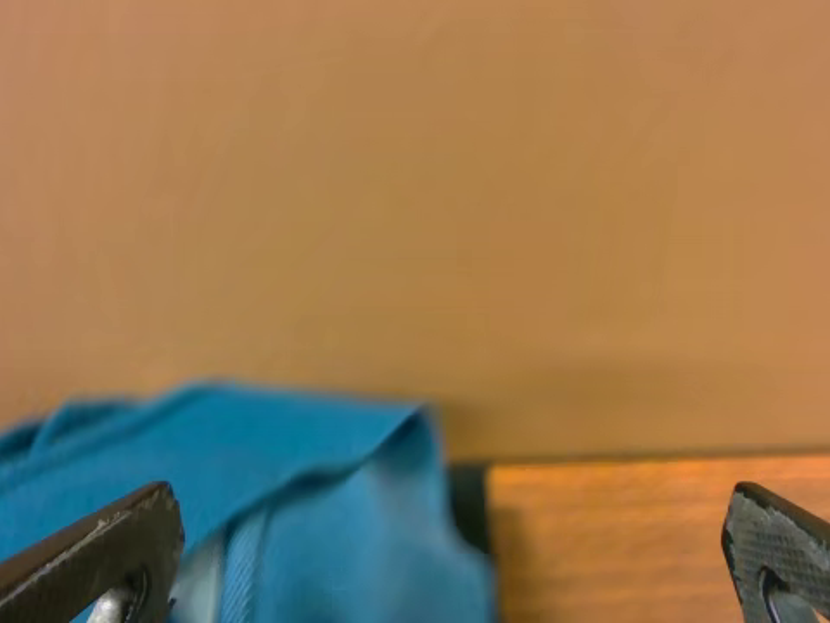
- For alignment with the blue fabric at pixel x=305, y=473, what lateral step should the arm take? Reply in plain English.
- Approximately 65 mm left.
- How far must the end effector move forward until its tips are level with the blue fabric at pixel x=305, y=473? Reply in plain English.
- Roughly 115 mm ahead of the tips.
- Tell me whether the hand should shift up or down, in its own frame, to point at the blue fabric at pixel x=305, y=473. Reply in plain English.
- It's down.
